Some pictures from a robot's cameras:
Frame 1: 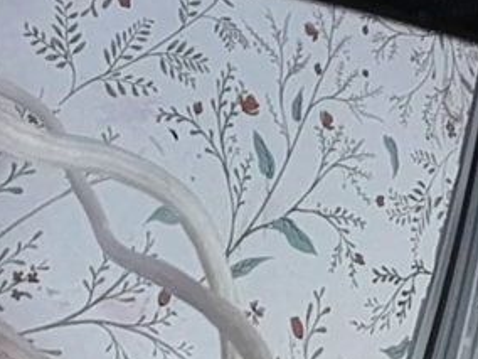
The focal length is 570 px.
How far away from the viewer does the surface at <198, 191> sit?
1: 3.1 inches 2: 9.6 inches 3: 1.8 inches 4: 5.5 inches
2
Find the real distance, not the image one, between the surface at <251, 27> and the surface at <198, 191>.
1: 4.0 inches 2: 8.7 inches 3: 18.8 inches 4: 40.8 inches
1
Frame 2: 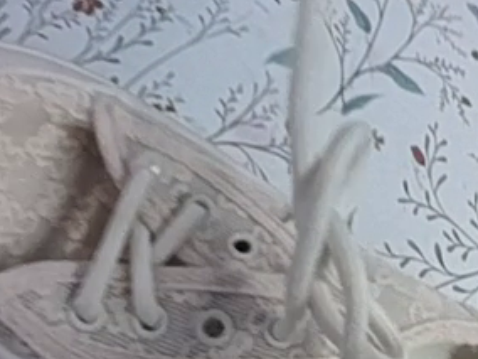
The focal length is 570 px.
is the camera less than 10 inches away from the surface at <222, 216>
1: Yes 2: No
1
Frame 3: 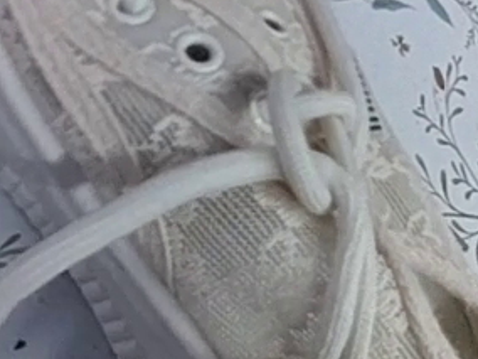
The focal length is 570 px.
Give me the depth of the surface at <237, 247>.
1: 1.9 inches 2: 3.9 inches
2
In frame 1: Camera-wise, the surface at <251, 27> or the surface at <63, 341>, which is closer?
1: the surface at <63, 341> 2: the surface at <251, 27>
1
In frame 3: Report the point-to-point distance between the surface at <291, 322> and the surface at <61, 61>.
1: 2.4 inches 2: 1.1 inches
1
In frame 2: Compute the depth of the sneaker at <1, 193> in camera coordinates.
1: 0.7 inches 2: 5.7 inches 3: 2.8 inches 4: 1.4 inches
2
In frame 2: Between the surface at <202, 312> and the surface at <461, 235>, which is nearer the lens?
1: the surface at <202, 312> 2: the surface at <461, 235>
1
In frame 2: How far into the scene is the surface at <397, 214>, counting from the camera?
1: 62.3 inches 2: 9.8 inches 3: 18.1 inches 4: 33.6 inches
2
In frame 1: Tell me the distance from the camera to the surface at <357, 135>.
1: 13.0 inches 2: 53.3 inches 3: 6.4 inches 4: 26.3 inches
1
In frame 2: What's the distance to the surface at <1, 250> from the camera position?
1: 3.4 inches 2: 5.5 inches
2
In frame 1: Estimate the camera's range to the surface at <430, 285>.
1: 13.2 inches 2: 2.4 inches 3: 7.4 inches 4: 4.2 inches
1
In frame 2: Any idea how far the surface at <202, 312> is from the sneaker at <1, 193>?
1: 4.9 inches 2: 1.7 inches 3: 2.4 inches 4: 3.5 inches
3
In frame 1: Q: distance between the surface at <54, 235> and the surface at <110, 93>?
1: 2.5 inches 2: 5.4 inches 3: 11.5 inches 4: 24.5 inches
1
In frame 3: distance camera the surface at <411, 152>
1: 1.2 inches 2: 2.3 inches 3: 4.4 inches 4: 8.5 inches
4
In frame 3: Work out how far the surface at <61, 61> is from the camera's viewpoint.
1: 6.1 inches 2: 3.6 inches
2
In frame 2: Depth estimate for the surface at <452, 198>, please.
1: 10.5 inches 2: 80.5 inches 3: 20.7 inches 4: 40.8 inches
1
